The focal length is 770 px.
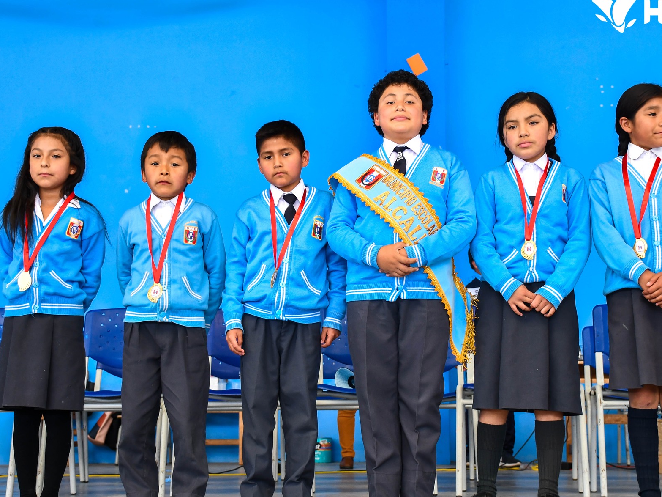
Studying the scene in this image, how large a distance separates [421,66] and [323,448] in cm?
269

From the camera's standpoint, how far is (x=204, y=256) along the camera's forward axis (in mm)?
2699

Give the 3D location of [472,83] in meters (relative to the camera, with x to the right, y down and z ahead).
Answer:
(1.02, -1.19, 5.58)

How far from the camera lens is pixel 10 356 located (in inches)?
100.0

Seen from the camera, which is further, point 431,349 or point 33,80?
point 33,80

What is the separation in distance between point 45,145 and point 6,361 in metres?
0.74

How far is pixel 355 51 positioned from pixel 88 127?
2017 mm

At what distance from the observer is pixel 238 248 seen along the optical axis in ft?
8.79

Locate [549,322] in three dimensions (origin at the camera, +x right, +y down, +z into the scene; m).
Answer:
(0.67, 0.22, 2.34)

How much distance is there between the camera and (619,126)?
259 cm

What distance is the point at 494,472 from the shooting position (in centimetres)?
236

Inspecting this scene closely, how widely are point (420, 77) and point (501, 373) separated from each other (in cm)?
338

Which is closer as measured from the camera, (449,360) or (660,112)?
(660,112)

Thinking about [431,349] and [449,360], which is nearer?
[431,349]

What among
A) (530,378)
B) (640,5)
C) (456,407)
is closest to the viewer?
(530,378)

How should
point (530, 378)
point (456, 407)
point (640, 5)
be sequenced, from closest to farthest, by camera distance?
1. point (530, 378)
2. point (456, 407)
3. point (640, 5)

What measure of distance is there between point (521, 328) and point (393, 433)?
0.50 m

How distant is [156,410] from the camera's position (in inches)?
101

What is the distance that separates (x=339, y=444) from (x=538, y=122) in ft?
11.6

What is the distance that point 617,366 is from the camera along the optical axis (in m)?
2.36

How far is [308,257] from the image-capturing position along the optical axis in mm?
2594

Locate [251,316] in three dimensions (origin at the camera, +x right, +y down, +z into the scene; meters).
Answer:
(-0.26, 0.22, 2.57)

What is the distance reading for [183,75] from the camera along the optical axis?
227 inches
